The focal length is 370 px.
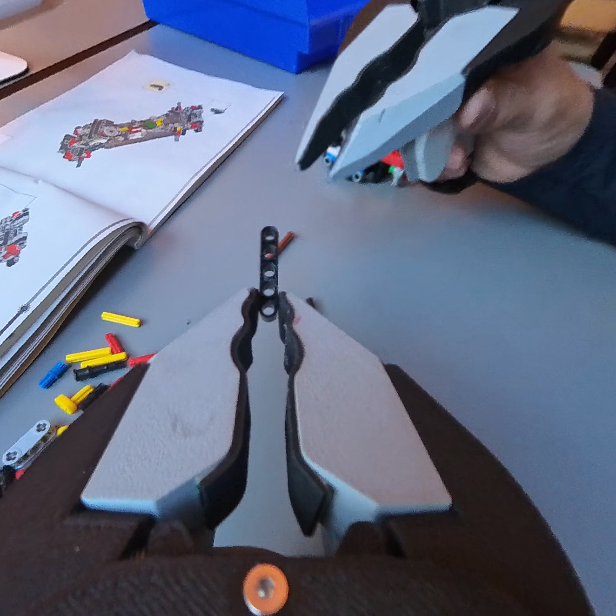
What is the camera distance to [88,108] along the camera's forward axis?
0.353 meters

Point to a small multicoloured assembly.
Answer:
(379, 167)

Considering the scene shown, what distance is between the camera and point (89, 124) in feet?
1.098

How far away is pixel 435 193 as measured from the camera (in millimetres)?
340

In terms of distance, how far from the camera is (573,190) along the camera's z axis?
11.27 inches

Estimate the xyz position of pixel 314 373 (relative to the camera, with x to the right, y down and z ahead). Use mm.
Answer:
(1, 16, 92)

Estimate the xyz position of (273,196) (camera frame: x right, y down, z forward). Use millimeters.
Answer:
(-31, -90, 310)

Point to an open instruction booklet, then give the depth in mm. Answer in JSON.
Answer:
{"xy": [26, 230], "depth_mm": 223}

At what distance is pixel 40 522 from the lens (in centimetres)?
5.5

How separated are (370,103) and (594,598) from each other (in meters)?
0.242

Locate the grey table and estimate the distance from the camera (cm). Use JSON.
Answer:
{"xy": [451, 341], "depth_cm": 24.0}

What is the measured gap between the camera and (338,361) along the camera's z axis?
0.317 feet

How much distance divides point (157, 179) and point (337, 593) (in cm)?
31.4

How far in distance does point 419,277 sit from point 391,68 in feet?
0.421

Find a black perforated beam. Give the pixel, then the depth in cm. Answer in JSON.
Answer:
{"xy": [268, 264], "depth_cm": 15.2}

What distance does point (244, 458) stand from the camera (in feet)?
0.246

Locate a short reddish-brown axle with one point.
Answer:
(284, 240)

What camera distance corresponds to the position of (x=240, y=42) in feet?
1.563
